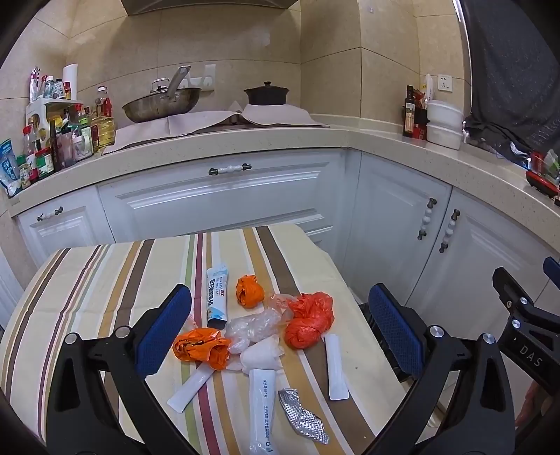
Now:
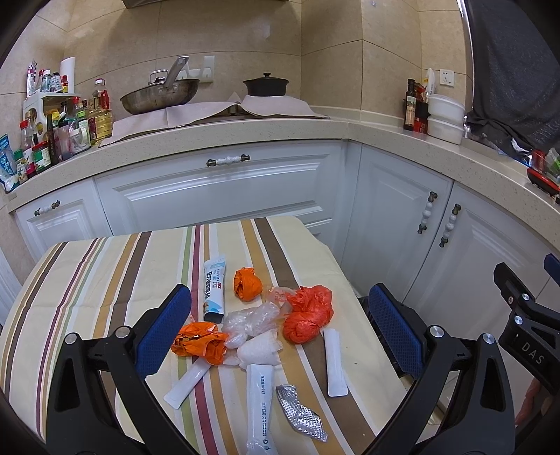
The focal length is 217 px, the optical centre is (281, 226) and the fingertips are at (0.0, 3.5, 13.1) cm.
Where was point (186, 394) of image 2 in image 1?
[189, 398]
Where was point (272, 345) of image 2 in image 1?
[274, 350]
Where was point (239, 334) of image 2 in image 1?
[241, 340]
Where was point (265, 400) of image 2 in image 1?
[267, 403]
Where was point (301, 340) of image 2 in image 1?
[302, 345]
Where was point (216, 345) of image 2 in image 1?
[219, 351]
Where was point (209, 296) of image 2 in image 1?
[212, 303]
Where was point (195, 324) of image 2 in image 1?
[199, 330]
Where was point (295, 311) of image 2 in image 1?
[296, 317]
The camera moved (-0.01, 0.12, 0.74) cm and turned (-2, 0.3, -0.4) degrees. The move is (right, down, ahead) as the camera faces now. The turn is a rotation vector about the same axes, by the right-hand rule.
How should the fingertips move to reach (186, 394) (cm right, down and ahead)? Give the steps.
Same point in image 1: (189, 398)
Lens distortion: too large to triangulate
Estimated depth ≈ 17.1 cm
Right of the camera ≈ -10.7 cm
Down from the camera ≈ 18.9 cm
From the fingertips = (right, down, depth) - fingertips = (-10.7, 18.9, 17.1) - (0.0, 3.5, 13.1) = (-10.7, 15.4, 4.0) cm
Between the fingers? no
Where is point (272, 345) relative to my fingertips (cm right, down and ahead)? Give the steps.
Same point in image 1: (274, 350)
Lens distortion: too large to triangulate
Estimated depth ≈ 20.3 cm
Right of the camera ≈ -0.9 cm
Down from the camera ≈ 12.5 cm
From the fingertips = (right, down, depth) - fingertips = (-0.9, 12.5, 20.3) - (0.0, 3.5, 13.1) = (-0.9, 9.0, 7.2) cm
Between the fingers? no
